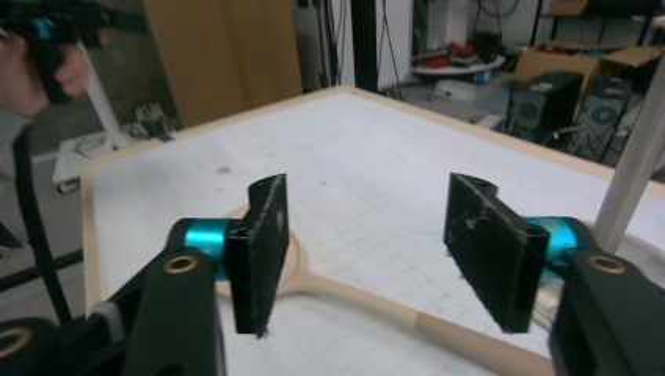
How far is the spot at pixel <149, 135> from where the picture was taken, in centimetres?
208.7 cm
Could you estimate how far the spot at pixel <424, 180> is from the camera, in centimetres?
42.1 cm
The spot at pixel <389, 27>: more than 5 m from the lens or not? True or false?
false
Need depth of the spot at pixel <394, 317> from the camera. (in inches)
10.1 in
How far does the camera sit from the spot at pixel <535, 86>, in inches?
60.7 in
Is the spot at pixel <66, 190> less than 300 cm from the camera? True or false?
true
